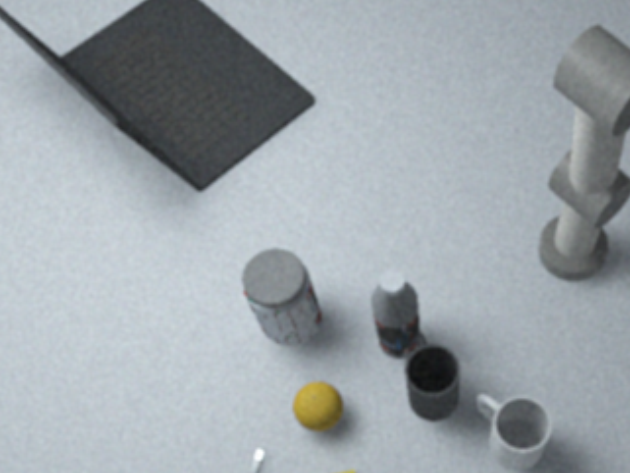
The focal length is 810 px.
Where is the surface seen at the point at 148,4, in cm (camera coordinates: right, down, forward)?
(-26.9, -38.0, 150.1)

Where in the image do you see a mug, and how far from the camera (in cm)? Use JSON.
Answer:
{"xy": [432, 377], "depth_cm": 110.1}

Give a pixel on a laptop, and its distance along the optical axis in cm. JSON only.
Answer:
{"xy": [177, 83], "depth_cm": 140.8}

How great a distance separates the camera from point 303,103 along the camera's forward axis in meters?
1.357

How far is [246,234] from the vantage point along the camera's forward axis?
4.144ft

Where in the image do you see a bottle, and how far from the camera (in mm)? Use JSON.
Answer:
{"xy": [395, 315], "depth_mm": 1011}

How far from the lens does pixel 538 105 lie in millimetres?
1312

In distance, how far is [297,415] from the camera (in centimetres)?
105.9

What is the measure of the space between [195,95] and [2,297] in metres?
0.427

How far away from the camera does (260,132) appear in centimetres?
133.9

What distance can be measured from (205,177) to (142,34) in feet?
1.012

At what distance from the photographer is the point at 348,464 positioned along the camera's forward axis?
3.482ft

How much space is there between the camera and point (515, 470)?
101.9 cm

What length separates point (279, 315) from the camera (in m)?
1.065

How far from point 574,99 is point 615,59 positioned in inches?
2.27

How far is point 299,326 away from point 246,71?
491mm

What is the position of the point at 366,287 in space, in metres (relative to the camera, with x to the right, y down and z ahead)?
(0.075, 0.075, 1.190)
